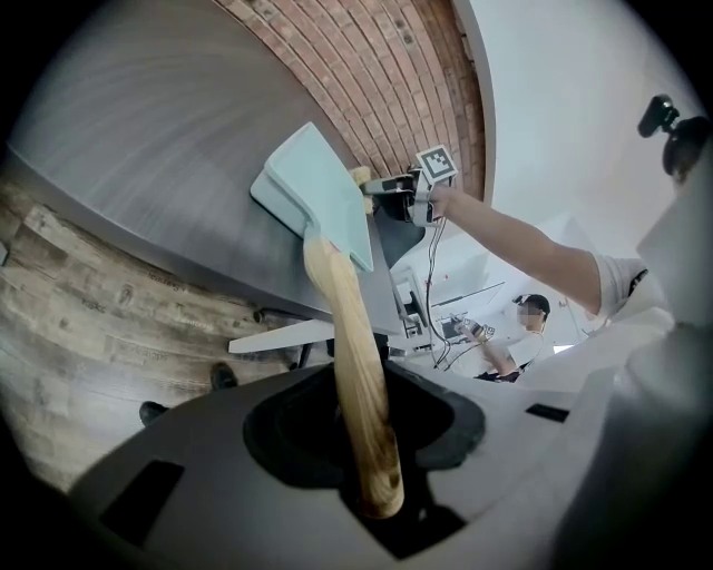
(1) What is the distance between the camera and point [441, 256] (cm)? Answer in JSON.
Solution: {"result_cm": 123.0}
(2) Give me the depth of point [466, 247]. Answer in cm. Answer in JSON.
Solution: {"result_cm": 116.1}
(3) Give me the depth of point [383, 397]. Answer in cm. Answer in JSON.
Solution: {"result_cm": 7.7}
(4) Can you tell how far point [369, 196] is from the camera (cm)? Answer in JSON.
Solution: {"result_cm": 32.8}
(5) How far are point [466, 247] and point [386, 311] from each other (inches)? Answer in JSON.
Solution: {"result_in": 46.5}
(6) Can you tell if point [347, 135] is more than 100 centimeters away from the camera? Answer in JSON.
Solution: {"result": false}
